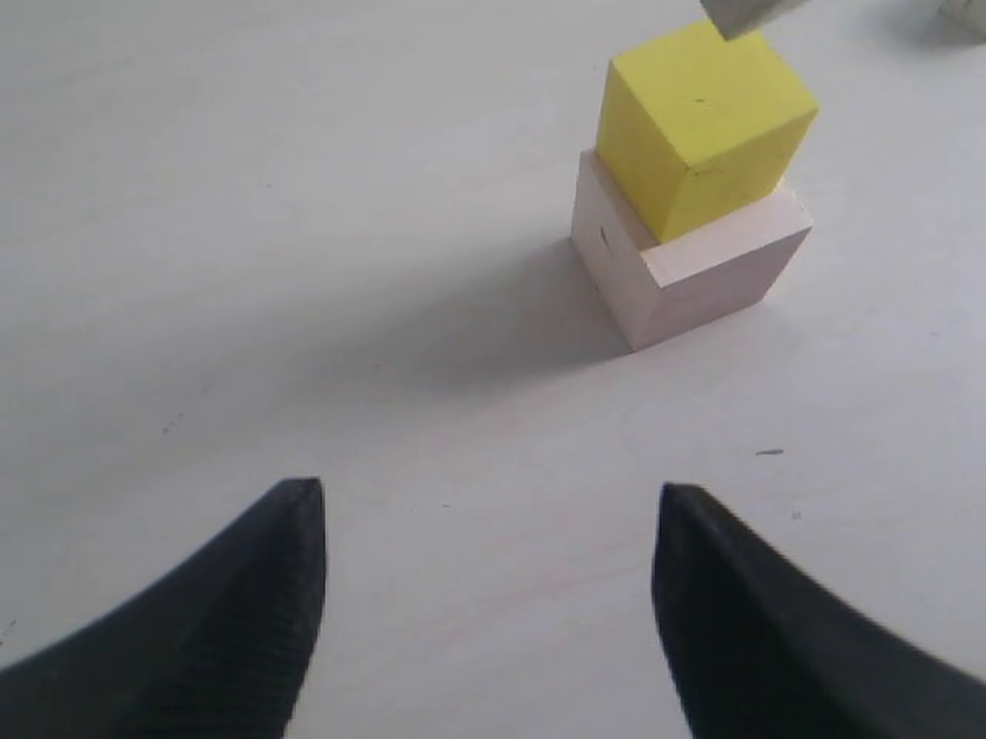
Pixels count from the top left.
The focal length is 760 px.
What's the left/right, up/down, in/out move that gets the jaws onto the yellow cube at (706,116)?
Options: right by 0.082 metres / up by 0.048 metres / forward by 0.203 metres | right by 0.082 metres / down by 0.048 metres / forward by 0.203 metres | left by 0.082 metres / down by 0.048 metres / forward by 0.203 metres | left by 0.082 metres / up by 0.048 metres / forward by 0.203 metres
right by 0.082 metres / up by 0.048 metres / forward by 0.203 metres
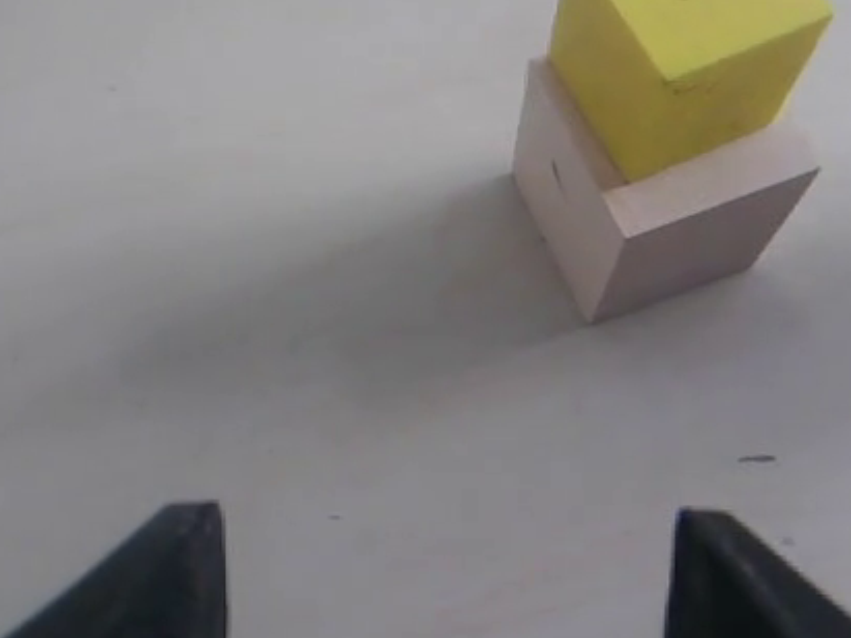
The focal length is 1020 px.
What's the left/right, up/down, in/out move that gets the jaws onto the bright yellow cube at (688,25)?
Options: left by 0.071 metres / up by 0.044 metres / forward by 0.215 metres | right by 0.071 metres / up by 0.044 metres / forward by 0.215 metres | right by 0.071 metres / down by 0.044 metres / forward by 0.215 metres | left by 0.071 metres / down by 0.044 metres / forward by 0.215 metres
right by 0.071 metres / up by 0.044 metres / forward by 0.215 metres
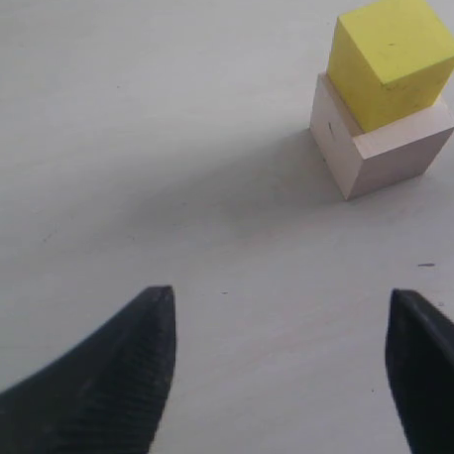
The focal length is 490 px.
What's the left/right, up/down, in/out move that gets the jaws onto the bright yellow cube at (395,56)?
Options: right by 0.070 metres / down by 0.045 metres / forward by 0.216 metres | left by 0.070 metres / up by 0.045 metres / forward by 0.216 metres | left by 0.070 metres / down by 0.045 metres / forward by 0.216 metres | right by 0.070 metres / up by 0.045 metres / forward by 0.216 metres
right by 0.070 metres / up by 0.045 metres / forward by 0.216 metres
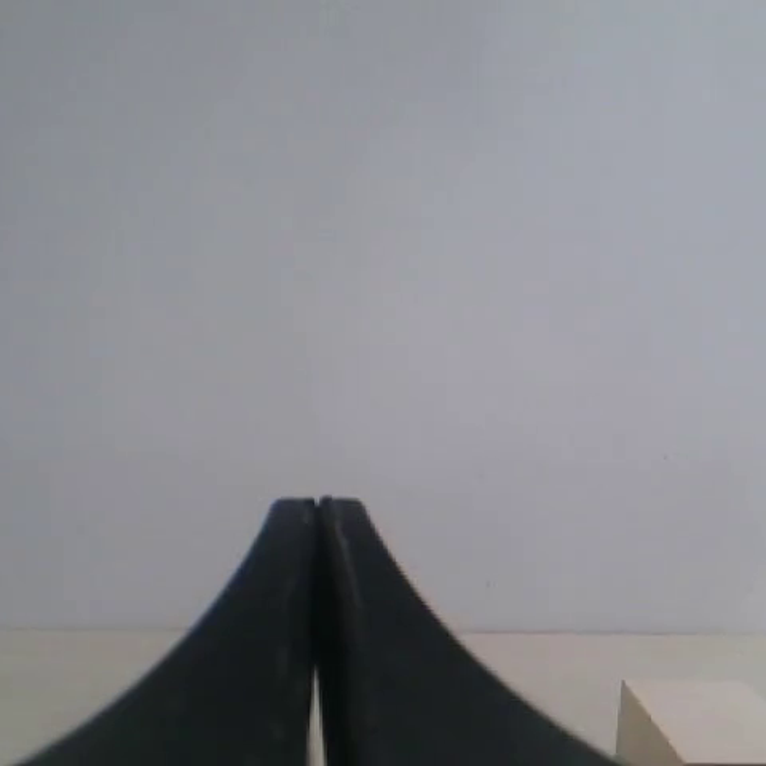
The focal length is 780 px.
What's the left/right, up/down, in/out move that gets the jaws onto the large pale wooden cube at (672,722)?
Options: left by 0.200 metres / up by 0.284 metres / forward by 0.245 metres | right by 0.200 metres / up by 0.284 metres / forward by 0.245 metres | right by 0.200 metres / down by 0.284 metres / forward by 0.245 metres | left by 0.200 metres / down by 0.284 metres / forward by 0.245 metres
right by 0.200 metres / down by 0.284 metres / forward by 0.245 metres
